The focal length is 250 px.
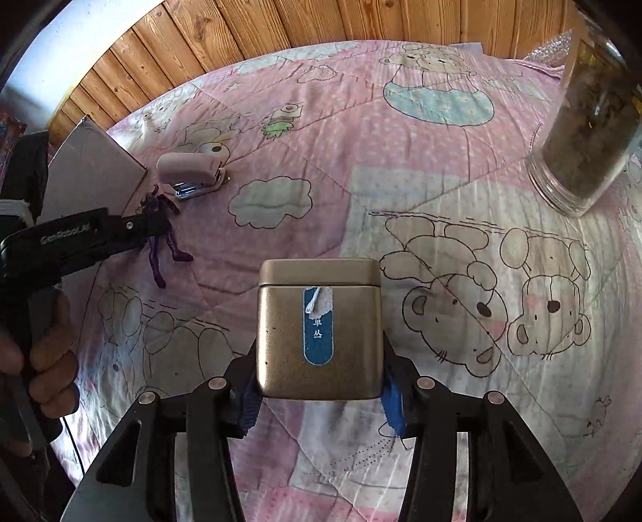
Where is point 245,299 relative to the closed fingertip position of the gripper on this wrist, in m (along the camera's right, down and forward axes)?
(-0.047, -0.020, 0.015)

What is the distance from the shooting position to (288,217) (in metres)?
0.157

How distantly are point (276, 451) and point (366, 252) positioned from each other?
0.410 ft

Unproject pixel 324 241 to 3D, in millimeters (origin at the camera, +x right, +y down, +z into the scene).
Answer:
(2, -18, 145)

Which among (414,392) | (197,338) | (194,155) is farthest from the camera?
(194,155)

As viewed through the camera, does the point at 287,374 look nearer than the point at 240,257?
Yes

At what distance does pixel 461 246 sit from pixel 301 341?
0.104 m

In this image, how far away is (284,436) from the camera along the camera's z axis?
112 millimetres

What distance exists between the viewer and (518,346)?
0.098 meters

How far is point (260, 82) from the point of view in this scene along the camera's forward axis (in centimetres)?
24.4

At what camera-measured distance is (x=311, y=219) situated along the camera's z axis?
0.152 meters

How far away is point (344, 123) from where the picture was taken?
178 mm

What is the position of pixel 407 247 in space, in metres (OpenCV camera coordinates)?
(0.048, -0.014, 0.132)

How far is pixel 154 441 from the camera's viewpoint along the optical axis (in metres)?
0.047

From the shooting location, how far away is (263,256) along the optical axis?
152mm

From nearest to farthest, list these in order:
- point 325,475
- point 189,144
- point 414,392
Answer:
point 414,392 → point 325,475 → point 189,144

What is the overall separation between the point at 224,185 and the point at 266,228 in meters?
0.066

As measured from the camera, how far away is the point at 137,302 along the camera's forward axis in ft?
0.552

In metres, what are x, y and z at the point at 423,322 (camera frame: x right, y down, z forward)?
(0.052, 0.026, 0.117)

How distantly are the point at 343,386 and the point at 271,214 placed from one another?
121 millimetres

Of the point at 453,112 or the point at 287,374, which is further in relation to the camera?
the point at 453,112

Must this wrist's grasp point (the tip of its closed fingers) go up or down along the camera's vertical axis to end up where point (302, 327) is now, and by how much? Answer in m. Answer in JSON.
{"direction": "up", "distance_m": 0.017}

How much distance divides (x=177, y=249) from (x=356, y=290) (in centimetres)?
15.4

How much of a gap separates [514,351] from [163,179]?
27.0 cm

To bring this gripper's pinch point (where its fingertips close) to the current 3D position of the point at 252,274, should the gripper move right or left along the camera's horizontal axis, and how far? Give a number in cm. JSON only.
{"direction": "left", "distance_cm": 4.3}

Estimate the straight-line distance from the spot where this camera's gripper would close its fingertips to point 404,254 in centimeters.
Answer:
6.5
